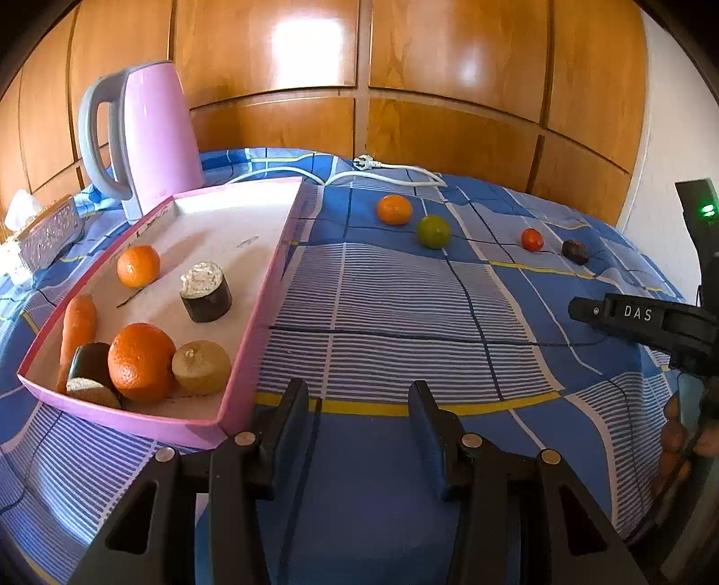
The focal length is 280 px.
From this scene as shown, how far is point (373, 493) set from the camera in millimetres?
91

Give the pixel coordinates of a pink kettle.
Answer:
[143, 135]

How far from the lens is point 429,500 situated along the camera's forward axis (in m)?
0.089

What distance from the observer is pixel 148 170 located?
0.251 m

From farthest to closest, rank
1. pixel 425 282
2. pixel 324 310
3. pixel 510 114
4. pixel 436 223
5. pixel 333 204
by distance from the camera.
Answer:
pixel 510 114
pixel 333 204
pixel 436 223
pixel 425 282
pixel 324 310

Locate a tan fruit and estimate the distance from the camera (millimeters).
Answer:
(201, 366), 106 millimeters

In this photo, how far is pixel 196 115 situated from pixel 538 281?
0.638 metres

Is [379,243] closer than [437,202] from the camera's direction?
Yes

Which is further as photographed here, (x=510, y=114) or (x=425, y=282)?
(x=510, y=114)

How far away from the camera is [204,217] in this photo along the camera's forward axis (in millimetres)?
282

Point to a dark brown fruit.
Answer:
(575, 251)

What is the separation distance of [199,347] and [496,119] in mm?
603

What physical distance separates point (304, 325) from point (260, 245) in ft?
0.349

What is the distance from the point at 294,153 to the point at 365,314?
1.387 ft

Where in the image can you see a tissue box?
(40, 230)

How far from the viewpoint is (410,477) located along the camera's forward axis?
0.318ft

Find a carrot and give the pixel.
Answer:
[77, 329]

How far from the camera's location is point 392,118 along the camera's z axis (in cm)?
41.5

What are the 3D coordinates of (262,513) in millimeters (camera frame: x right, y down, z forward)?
(-36, 77, 81)

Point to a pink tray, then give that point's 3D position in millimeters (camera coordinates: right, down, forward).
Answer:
(270,279), at (-48, -18, 149)

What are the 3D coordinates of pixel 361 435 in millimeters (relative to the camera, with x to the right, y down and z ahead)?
(2, 53, 111)

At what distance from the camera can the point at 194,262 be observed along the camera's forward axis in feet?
0.682

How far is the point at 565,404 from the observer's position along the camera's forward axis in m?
0.120
